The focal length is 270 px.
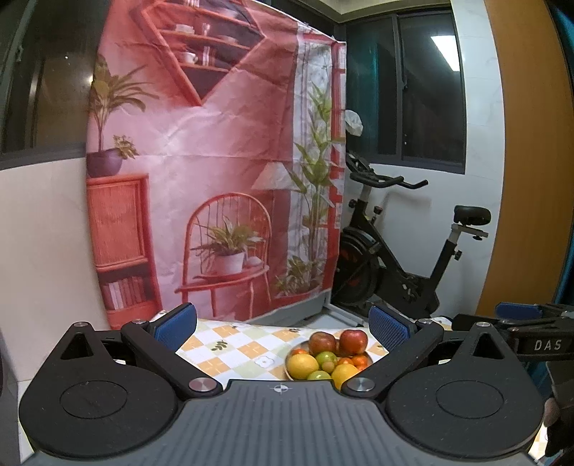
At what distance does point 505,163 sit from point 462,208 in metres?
0.348

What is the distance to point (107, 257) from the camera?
738mm

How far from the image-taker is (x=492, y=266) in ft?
2.491

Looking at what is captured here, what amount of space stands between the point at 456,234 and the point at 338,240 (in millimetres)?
725

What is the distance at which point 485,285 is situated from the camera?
30.94 inches

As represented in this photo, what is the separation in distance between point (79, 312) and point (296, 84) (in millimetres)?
1448

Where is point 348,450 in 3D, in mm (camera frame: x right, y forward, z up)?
(13, 39, -40)

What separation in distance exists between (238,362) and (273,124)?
3.051 ft

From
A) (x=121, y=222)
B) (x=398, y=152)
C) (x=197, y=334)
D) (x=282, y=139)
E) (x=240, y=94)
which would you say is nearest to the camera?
(x=197, y=334)

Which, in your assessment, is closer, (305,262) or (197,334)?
(197,334)

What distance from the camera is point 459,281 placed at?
134.3cm

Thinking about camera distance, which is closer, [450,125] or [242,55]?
[242,55]

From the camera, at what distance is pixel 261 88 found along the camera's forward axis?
0.975m

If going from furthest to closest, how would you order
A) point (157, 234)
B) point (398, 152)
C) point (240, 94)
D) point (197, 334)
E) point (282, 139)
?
1. point (398, 152)
2. point (282, 139)
3. point (240, 94)
4. point (157, 234)
5. point (197, 334)

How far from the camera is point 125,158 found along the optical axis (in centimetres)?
71.3

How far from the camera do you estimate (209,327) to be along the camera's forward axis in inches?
26.60

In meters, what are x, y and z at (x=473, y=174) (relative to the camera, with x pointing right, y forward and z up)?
(1.091, 1.200, 0.390)

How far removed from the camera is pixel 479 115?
3.578 ft

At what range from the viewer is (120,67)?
23.76 inches

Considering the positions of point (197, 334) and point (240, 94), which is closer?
point (197, 334)

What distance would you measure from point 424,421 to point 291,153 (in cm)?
120.4

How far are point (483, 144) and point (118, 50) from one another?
174.9 cm

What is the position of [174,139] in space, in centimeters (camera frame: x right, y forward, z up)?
(-36.0, 81.0, 34.7)
